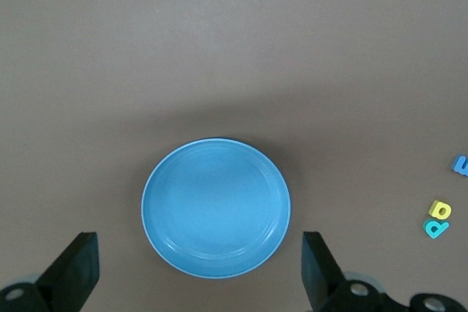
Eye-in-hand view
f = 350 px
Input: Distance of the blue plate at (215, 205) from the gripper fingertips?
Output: Around 31.9 cm, I'd say.
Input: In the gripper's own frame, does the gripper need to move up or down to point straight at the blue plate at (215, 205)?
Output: You'd move down.
